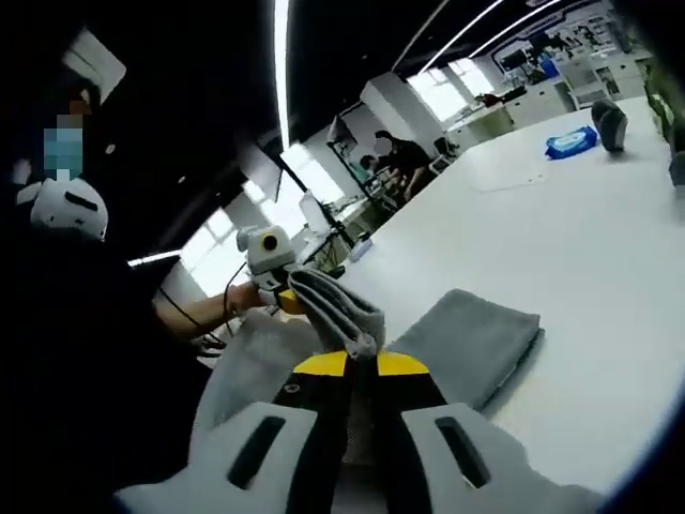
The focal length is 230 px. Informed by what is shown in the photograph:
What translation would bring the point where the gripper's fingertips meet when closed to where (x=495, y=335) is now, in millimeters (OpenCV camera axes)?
(160, 49, 97)

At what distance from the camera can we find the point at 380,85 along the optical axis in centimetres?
382.4

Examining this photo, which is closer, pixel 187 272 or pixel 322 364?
pixel 322 364

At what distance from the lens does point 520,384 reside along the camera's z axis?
149 mm

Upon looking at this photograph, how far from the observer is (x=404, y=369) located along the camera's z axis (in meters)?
0.09

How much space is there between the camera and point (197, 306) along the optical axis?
385 millimetres

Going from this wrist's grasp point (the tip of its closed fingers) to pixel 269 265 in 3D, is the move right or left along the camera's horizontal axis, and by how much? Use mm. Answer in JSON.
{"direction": "left", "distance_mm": 140}

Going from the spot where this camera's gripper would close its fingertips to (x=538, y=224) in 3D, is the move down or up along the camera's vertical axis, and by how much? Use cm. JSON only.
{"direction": "up", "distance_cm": 10.1}

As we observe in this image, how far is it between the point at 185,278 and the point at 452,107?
25.426 feet

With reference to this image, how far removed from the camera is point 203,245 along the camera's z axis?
433.0 cm

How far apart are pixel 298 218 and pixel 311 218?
3.58 meters

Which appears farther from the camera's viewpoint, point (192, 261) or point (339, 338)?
point (192, 261)

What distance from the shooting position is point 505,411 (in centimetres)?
13.8

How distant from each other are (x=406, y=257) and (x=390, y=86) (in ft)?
15.80

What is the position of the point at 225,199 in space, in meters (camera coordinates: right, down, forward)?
(-2.903, -1.133, 4.415)

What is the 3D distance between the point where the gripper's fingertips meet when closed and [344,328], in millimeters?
20

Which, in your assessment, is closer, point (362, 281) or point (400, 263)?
point (400, 263)

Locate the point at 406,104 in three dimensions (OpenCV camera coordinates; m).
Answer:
(1.076, -3.040, 3.941)

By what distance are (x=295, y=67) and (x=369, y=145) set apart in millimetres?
2571

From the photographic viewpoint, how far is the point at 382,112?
13.879 feet

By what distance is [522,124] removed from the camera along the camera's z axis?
1.82 m

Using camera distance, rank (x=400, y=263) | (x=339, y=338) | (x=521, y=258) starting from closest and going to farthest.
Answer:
(x=339, y=338), (x=521, y=258), (x=400, y=263)

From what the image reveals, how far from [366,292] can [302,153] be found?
4.81 metres

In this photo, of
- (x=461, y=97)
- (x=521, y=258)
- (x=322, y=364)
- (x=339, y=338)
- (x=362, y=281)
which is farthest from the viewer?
(x=461, y=97)

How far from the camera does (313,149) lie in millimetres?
4714

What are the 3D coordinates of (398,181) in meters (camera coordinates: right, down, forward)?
(0.523, -0.814, 2.571)

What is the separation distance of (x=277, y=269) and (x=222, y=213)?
5.02 meters
